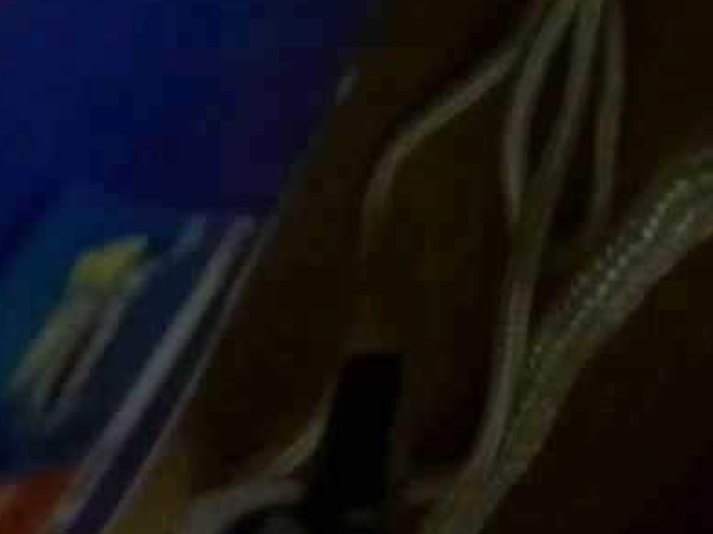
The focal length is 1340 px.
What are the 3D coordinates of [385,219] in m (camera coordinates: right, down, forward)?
(0.007, -0.011, 0.315)

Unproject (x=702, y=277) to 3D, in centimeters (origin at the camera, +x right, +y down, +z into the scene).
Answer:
(8.4, 0.3, 31.6)

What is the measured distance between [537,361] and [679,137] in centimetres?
6.4

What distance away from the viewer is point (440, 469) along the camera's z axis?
333mm

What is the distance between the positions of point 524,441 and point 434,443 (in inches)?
0.87

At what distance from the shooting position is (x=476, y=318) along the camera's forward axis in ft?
1.057

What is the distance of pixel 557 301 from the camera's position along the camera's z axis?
0.318 metres

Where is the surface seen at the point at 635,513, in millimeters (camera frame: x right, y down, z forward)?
(71, 62, 334)

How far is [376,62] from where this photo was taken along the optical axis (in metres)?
0.303

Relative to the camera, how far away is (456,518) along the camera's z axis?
331 mm

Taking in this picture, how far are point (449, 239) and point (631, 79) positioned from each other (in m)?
0.057

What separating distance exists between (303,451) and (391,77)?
94mm

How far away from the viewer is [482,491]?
330 mm

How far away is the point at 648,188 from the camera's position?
30.8 cm

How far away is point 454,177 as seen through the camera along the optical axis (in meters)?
0.311

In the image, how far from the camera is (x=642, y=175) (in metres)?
0.310
